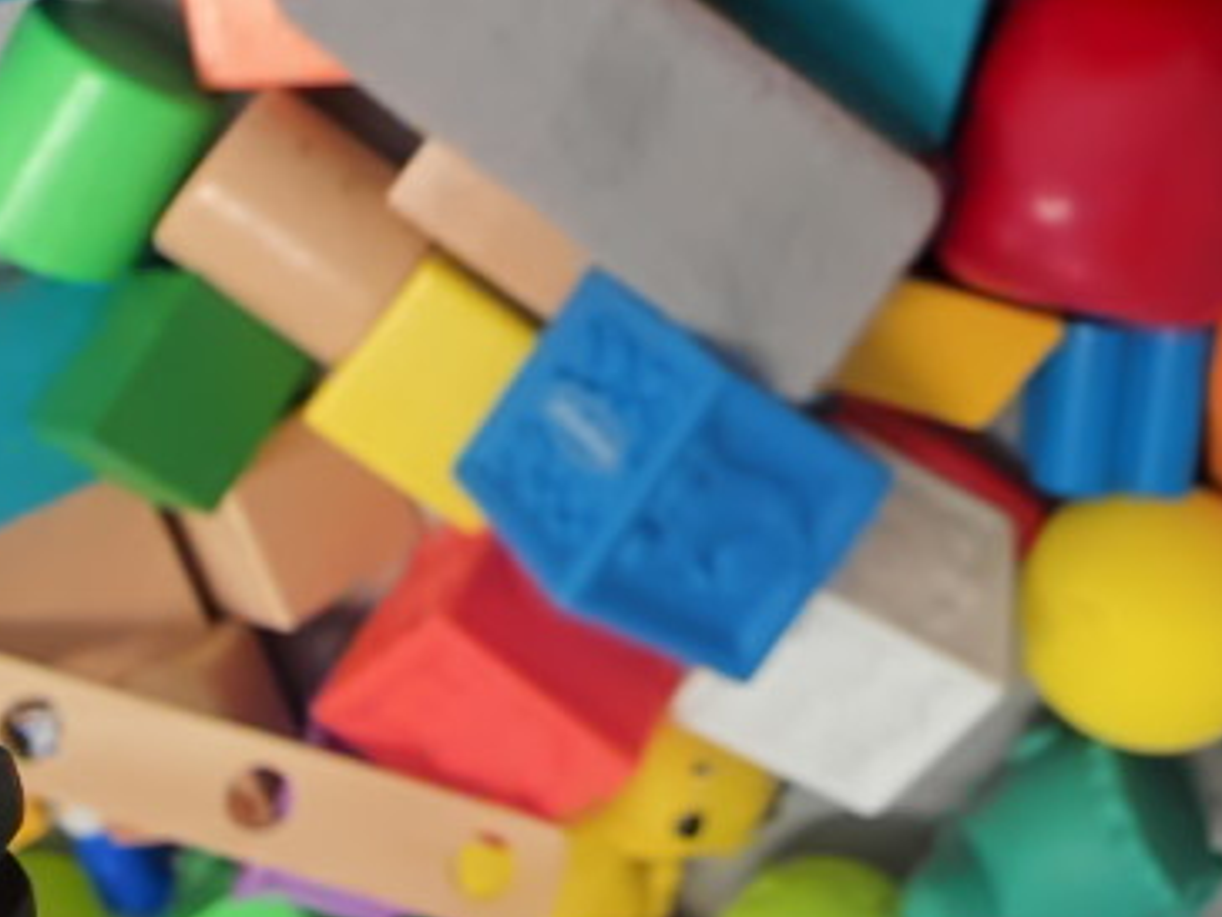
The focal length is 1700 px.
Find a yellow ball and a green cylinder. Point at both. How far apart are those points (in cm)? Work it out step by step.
Yellow ball: at (1159, 616), depth ≈ 37.1 cm
Green cylinder: at (92, 119), depth ≈ 33.6 cm
Offset in the image plane ≈ 24.2 cm
Depth offset = 37.1 − 33.6 = 3.5 cm
Distance = √(offset in the image plane² + depth offset²) = √(24.2² + 3.5²) = 24.5 cm
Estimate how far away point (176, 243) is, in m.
0.348
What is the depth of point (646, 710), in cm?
36.4
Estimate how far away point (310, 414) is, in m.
0.355
